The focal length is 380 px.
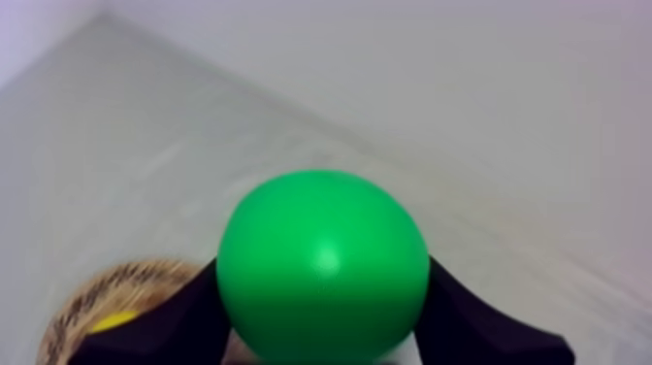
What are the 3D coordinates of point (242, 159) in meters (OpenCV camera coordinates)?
(-0.123, -0.032, 0.478)

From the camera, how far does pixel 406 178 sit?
0.485 metres

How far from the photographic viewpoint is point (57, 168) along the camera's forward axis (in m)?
0.442

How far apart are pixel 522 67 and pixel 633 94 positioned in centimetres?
12.7

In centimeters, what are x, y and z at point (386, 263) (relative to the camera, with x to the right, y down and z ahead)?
(1.3, 2.2, 10.0)

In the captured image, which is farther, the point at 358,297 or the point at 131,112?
the point at 131,112

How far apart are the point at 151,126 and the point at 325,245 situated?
48.9 cm

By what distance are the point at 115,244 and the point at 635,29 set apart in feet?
2.005

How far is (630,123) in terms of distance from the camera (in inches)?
12.22

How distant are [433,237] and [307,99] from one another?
0.256 meters

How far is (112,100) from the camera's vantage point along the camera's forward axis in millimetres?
519

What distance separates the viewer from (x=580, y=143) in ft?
1.174

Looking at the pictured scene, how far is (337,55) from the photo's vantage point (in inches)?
18.10

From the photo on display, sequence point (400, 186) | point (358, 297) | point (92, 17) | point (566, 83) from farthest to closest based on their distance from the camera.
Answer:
1. point (92, 17)
2. point (400, 186)
3. point (566, 83)
4. point (358, 297)

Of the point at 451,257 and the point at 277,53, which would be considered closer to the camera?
the point at 451,257

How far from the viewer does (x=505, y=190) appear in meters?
0.448

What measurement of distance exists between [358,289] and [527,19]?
0.346m

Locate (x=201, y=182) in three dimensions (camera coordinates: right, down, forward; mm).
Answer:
(-170, -1, 453)

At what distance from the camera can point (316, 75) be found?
1.622ft

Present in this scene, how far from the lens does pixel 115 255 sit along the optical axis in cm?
38.8

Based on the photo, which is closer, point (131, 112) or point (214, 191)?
point (214, 191)

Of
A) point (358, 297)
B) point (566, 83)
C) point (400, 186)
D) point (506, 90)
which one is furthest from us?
point (400, 186)

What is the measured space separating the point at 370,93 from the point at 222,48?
25.9cm
